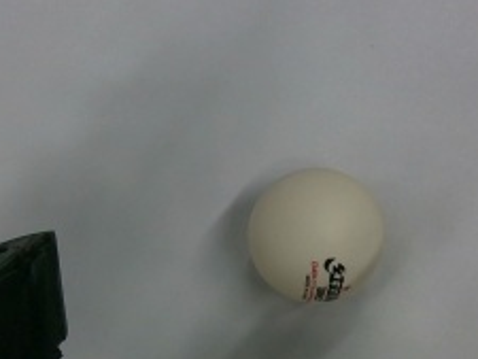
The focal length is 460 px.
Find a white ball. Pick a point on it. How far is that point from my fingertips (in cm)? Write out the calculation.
Where the fingertips would meet: pixel (285, 264), depth: about 11.4 cm
White ball: pixel (317, 217), depth: about 12.2 cm
Ahead = object depth - fingertip depth = 12.2 - 11.4 = 0.8 cm
Right of the fingertips: about 0.9 cm
Down from the fingertips: about -1.2 cm
Straight-line distance = sqrt(ahead^2 + right^2 + down^2) = sqrt(0.8^2 + 0.9^2 + (-1.2)^2) = 1.7 cm
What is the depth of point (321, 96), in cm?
16.6
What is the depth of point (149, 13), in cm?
17.1
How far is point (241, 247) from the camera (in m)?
0.159
